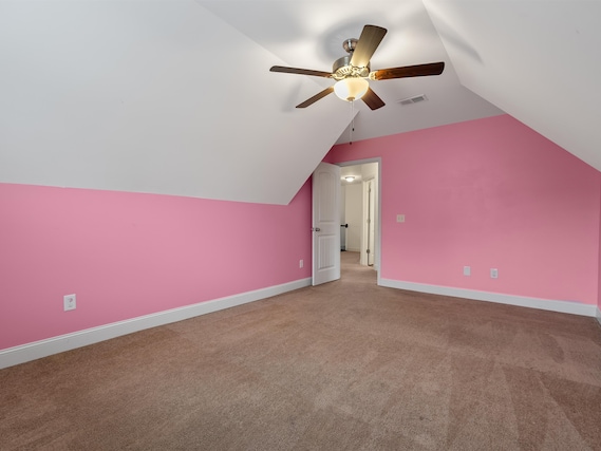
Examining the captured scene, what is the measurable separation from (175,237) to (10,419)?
1738 mm

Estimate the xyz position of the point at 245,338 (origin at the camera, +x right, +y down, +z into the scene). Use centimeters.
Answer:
(-49, 100, 243)

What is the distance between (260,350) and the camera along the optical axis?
87.2 inches

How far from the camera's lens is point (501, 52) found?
182 cm

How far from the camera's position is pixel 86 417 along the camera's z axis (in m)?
1.39

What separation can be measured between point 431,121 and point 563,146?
175 cm

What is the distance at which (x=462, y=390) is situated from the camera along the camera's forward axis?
1737mm

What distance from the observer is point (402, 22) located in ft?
6.85

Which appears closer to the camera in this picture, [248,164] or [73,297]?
[73,297]

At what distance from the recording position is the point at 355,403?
1580 millimetres

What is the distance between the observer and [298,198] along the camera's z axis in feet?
14.5

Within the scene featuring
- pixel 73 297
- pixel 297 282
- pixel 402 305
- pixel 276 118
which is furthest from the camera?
pixel 297 282

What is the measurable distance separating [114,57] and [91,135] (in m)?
0.61

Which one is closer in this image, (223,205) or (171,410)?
(171,410)

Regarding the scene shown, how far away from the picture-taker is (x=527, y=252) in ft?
11.7

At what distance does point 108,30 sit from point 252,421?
240cm

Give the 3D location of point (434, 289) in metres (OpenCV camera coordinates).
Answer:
(1.94, 0.94, 4.13)

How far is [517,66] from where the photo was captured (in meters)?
1.85

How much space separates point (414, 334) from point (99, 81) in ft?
10.5

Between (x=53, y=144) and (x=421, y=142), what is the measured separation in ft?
14.2

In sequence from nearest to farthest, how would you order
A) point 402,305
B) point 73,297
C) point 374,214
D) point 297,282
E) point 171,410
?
point 171,410
point 73,297
point 402,305
point 297,282
point 374,214

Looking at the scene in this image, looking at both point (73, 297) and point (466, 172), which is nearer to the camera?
point (73, 297)

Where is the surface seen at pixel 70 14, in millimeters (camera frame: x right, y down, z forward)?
(-1284, -1177, 1480)
